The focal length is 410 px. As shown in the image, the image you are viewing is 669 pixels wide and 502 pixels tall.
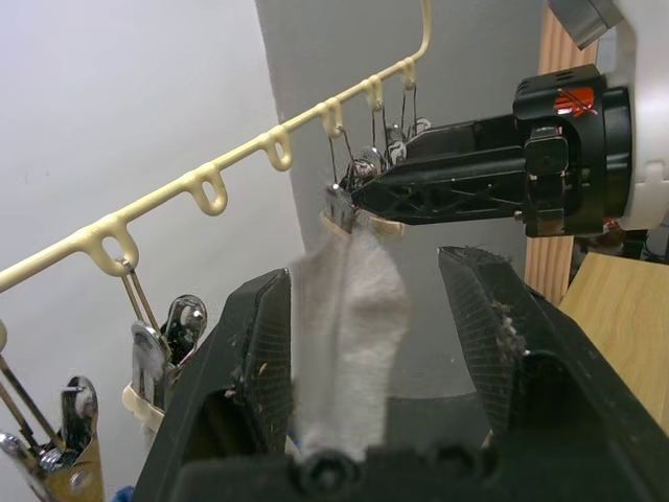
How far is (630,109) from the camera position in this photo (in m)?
0.12

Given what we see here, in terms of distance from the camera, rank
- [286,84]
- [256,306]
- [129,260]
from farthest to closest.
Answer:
[286,84], [129,260], [256,306]

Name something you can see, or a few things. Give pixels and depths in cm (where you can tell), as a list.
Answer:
- clip (340,202): 17.8 cm
- grey sock (346,315)

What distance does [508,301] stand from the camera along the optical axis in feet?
0.24

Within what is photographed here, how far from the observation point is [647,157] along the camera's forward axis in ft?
0.41

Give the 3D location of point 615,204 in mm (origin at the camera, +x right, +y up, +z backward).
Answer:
(92, 16, -135)

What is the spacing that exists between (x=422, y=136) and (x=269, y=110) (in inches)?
29.48

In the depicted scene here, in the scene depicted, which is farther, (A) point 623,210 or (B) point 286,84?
(B) point 286,84

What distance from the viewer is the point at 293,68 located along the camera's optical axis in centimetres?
85.1

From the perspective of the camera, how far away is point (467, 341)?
0.09 meters

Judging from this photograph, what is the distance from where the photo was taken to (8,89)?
0.55 meters

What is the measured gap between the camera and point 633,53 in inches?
4.89

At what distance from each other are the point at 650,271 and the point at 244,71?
742 millimetres

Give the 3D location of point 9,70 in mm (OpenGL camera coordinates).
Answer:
(-439, 245, -544)

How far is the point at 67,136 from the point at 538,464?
2.403ft

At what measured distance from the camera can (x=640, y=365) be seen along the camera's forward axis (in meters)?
0.36

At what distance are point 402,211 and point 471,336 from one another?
3.39 inches

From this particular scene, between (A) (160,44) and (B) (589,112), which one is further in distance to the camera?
(A) (160,44)
